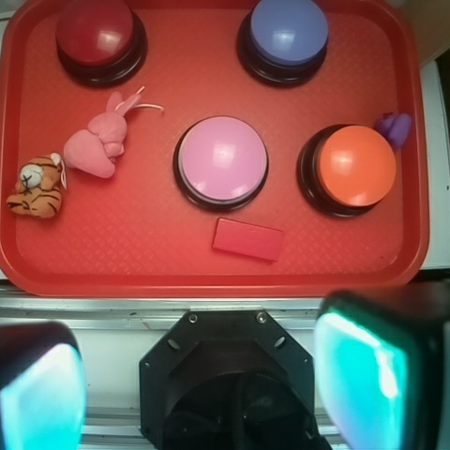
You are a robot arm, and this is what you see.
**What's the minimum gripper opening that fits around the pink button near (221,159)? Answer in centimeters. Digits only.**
7.7

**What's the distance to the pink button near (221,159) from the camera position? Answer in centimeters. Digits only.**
26.2

